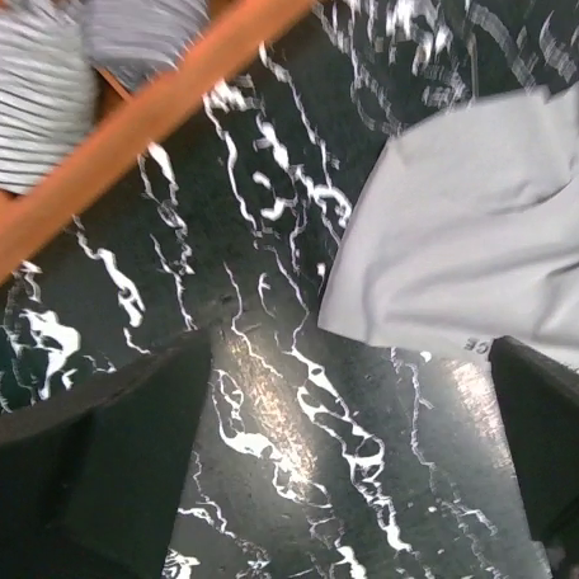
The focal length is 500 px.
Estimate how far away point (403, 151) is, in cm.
31.8
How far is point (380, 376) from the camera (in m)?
0.323
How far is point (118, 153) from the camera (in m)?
0.286
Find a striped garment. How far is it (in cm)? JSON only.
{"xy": [147, 14], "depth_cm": 25.3}
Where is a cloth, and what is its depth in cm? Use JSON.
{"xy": [559, 224], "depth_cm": 32.5}
